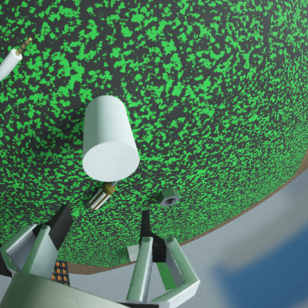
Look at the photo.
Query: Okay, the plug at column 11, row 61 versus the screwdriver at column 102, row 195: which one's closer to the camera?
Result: The plug.
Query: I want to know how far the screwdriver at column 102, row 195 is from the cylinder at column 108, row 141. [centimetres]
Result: 11.4 centimetres.
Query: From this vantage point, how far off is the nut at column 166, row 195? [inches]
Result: 8.7 inches.
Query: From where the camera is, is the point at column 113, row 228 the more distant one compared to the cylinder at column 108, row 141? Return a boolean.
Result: True
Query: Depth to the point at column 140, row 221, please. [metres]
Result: 0.283 metres.
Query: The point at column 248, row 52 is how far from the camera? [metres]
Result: 0.117 metres.
